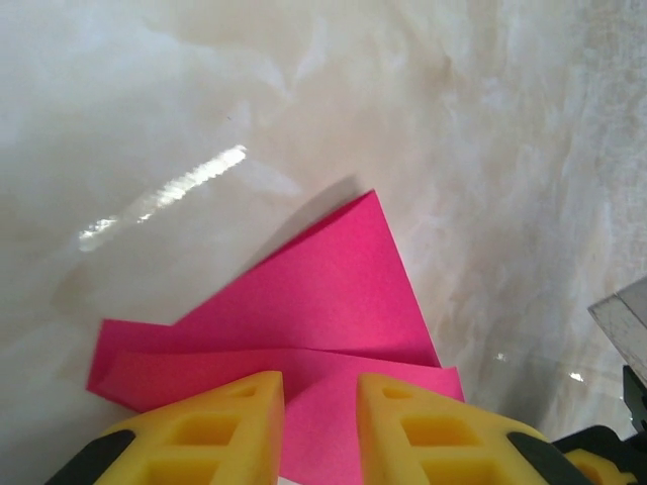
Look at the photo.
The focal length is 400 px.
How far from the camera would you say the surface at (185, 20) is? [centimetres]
about 8.2cm
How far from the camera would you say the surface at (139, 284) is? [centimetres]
about 7.7cm
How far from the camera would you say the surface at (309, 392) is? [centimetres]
about 10.5cm
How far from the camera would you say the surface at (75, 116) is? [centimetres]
about 7.0cm
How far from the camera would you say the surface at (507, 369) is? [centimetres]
about 17.5cm
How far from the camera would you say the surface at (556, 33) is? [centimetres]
about 20.6cm
